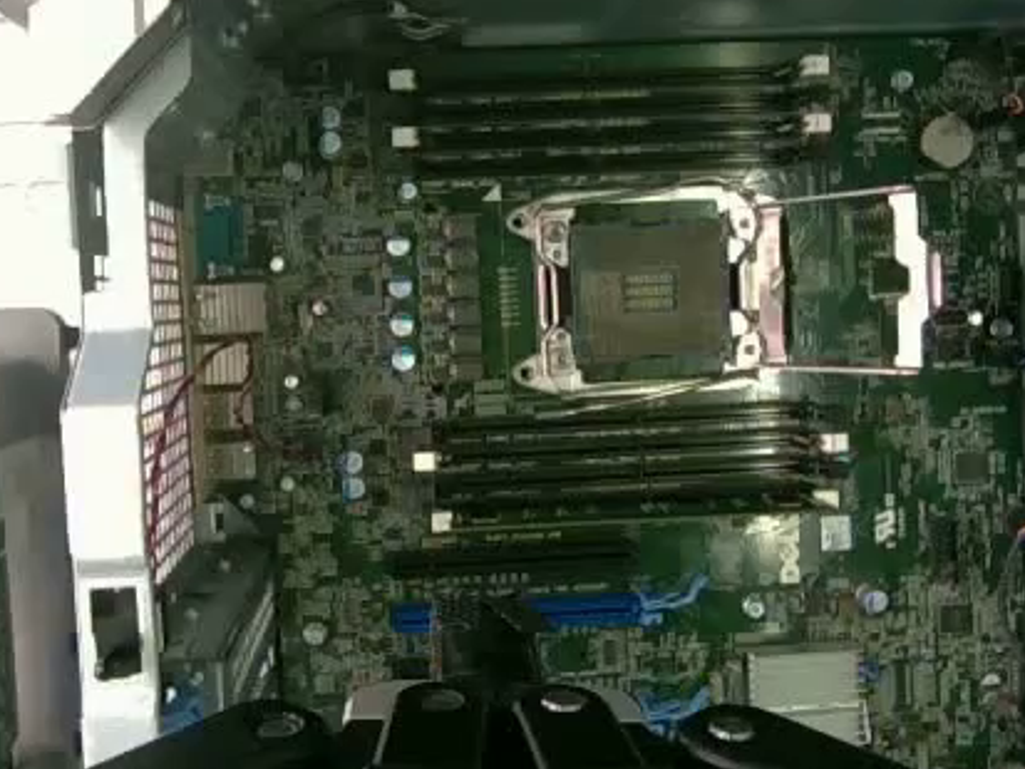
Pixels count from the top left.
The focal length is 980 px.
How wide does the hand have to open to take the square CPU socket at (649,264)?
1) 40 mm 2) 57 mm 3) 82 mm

2) 57 mm

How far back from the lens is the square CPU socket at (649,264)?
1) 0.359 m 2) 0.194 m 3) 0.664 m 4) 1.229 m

1) 0.359 m

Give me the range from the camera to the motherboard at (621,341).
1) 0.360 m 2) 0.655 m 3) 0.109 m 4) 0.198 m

1) 0.360 m

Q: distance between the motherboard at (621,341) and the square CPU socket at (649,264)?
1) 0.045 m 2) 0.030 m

2) 0.030 m

